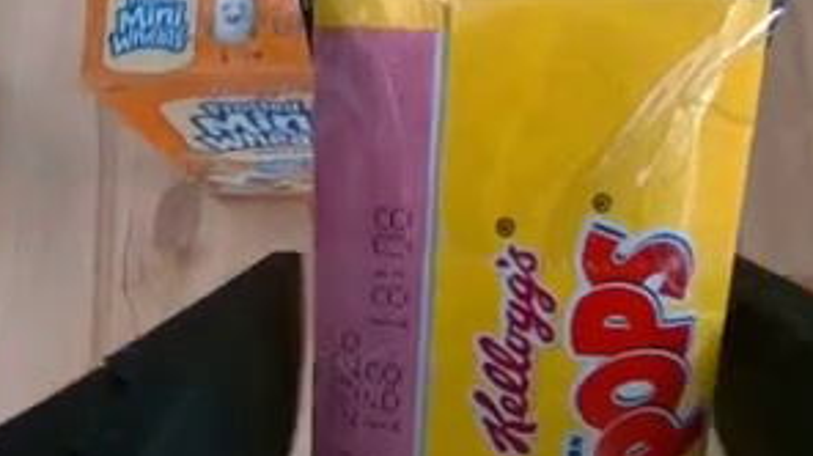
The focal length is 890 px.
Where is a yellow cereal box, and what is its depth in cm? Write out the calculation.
Location: (536, 39)
Endpoints: (317, 265), (729, 272)
Apparent span = sqrt((729 - 317)^2 + (272 - 265)^2) = 412 px
Actual span: about 4.1 cm
Distance = focal length * actual span / apparent span = 890 * 4.1 / 412 = 8.9 cm
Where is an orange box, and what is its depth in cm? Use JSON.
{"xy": [196, 48], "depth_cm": 20.4}
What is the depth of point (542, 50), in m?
0.08
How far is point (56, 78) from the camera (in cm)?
33.9
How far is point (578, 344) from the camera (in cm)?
8.7
